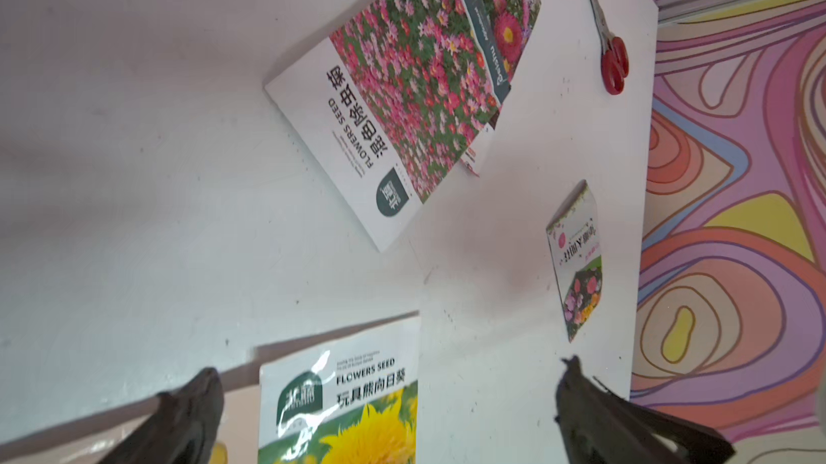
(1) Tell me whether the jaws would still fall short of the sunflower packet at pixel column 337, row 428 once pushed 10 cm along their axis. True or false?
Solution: False
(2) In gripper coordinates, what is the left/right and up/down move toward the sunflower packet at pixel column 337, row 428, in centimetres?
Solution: left by 2.7, down by 11.3
